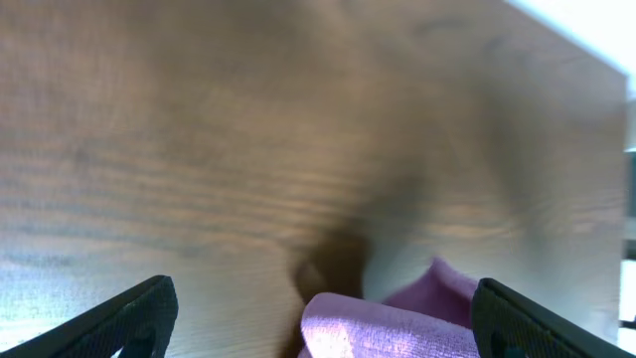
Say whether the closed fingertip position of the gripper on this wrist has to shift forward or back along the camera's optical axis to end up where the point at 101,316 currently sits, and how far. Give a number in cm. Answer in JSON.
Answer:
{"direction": "back", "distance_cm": 2.8}

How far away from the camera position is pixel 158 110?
235mm

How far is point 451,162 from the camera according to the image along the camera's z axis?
1.333ft

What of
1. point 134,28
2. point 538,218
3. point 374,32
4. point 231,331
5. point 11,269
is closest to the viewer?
point 11,269

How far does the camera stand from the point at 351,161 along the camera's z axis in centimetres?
32.6

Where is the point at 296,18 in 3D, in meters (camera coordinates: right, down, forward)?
(-0.022, -0.147, 0.292)

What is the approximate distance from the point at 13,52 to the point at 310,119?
0.21m

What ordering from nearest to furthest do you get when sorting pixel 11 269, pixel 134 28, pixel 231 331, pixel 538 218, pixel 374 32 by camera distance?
pixel 11 269 < pixel 134 28 < pixel 231 331 < pixel 374 32 < pixel 538 218

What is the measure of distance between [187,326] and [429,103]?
33.8cm

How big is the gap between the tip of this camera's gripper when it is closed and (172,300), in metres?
0.04

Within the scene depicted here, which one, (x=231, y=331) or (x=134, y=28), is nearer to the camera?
(x=134, y=28)

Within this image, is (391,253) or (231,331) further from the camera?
(391,253)

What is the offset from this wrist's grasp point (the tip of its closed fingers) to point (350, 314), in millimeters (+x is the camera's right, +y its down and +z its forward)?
(21, 57, 121)

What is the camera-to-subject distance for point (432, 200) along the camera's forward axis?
0.39m

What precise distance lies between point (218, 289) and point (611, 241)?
0.82 meters

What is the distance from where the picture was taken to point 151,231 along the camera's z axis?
0.23 metres

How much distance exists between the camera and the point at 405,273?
0.37 m

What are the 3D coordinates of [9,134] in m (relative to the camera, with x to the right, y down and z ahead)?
(-0.189, -0.027, 0.194)

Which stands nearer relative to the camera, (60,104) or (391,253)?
(60,104)

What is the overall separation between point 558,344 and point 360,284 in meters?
0.28

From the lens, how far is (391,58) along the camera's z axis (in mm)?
352

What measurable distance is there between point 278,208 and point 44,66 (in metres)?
0.19

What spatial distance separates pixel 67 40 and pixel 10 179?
0.09 m

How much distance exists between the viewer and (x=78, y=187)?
21.2 cm

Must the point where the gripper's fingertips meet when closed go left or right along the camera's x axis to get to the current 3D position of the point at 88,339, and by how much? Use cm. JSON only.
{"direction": "left", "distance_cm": 4.4}

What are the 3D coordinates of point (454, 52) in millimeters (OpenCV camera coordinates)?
(170, -162, 407)

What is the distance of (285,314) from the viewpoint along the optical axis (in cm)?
29.2
